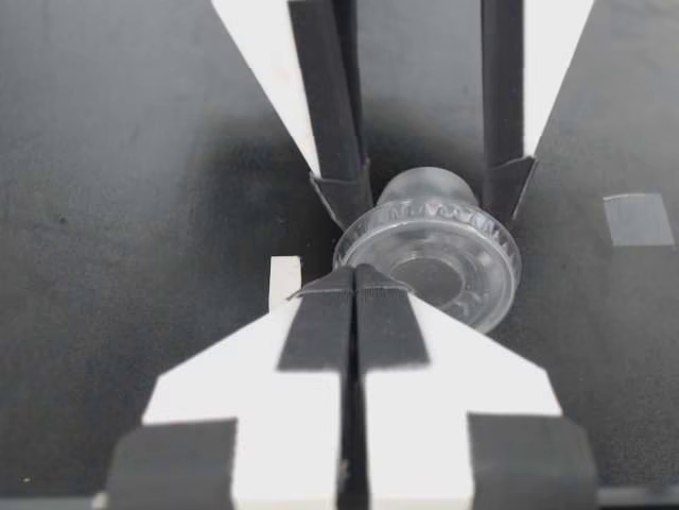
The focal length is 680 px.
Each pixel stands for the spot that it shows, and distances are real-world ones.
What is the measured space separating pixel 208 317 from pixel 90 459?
0.151ft

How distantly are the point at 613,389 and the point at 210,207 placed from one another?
12.5cm

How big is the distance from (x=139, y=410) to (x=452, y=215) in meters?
0.10

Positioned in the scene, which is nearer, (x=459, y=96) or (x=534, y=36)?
(x=534, y=36)

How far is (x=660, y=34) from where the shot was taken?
0.782 ft

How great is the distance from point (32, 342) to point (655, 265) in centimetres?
17.6

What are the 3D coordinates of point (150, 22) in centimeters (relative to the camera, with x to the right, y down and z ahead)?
(-7.4, -8.0, 23.6)

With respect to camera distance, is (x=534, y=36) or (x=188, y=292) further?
(x=188, y=292)

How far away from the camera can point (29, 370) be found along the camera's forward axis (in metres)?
0.18

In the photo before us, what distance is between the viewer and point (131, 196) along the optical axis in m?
0.20

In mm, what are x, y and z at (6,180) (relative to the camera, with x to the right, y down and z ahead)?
(-108, -22, 207)

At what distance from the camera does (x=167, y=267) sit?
19.3 cm

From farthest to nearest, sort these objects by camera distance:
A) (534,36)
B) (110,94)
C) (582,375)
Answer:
(110,94)
(582,375)
(534,36)

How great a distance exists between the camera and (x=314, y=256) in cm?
19.5

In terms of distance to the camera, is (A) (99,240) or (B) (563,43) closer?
(B) (563,43)

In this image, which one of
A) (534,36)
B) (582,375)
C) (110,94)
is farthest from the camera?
(110,94)

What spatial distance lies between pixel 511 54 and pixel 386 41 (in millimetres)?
115

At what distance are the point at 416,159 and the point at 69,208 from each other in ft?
0.35

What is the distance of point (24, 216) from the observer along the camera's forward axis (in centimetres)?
20.1

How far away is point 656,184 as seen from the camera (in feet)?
0.69

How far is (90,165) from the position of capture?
20.9cm

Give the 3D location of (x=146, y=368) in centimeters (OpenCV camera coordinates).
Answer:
(-5.7, 3.1, 18.0)

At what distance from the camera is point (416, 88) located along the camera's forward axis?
22.5 cm
